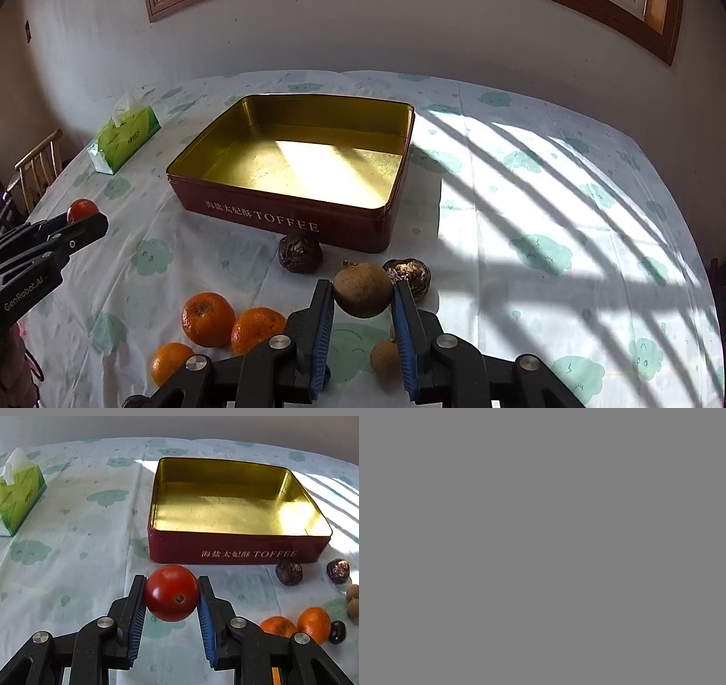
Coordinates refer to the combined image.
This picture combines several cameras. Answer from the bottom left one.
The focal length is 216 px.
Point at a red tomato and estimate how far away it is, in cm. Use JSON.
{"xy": [171, 592], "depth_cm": 9.9}
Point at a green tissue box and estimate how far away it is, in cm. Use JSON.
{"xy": [8, 500], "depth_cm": 26.0}
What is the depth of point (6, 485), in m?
0.269
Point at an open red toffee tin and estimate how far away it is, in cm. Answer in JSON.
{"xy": [236, 549], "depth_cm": 22.7}
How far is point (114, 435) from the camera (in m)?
0.648
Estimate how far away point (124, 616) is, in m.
0.078
